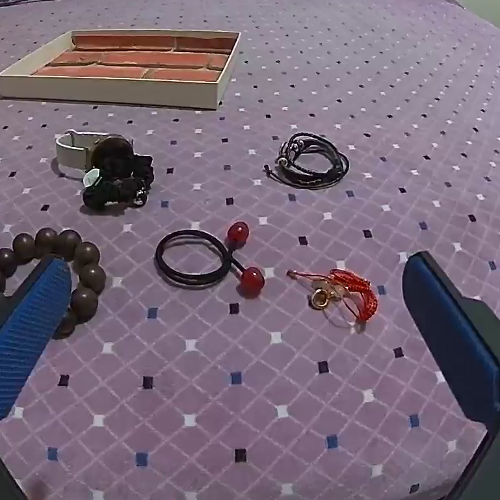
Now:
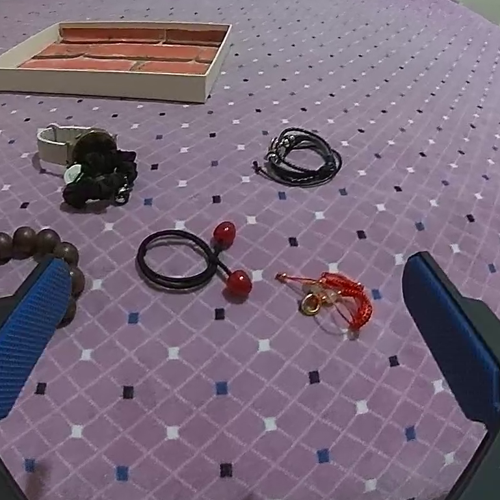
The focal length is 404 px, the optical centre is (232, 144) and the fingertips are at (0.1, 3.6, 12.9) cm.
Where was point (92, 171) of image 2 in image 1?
[110, 175]
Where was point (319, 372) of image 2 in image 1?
[328, 362]
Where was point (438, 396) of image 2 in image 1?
[440, 386]
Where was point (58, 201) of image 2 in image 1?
[77, 203]
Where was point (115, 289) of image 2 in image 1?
[134, 286]
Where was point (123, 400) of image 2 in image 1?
[143, 390]
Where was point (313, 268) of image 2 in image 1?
[322, 266]
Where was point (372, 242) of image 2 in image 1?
[378, 241]
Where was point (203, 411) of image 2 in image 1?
[218, 399]
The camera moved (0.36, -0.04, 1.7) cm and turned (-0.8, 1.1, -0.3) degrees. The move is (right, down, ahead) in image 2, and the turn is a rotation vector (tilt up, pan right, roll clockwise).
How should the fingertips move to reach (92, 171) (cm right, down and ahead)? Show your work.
In image 1: (110, 175)
Lens distortion: small
Without the rotation = (110, 175) rotated by (0.8, -1.1, 0.3) degrees = (101, 169)
Disparity in x = 101 − 92 = 9 px, too small to triangulate
Depth by eye ≈ 32.5 cm
Right of the camera ≈ -11.8 cm
Down from the camera ≈ 2.2 cm
Offset = (right, down, depth) − fingertips = (-11.8, 2.2, 32.5) − (0.1, 3.6, 12.9) = (-11.9, -1.4, 19.6) cm
Between the fingers? no
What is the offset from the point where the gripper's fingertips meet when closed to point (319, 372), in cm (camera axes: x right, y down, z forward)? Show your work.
In image 1: (328, 362)
Lens distortion: large, but it mostly cancels out here
Without the rotation = (328, 362) rotated by (0.8, -1.1, 0.3) degrees = (318, 354)
Disparity in y = 354 − 372 = -18 px
Pixels from centre = 354 − 144 = 210 px
Depth = (focal length × move down − pixels from centre × move ahead) ÷ disparity = (404 × (-0.04) − 210 × 1.7) ÷ (-18) = (-16.16 − 357) ÷ (-18) = -373.16 ÷ (-18) = 20.7 cm
Right of the camera ≈ 5.1 cm
Down from the camera ≈ 13.4 cm
Offset = (right, down, depth) − fingertips = (5.1, 13.4, 20.7) − (0.1, 3.6, 12.9) = (5.0, 9.8, 7.8) cm
Between the fingers? no
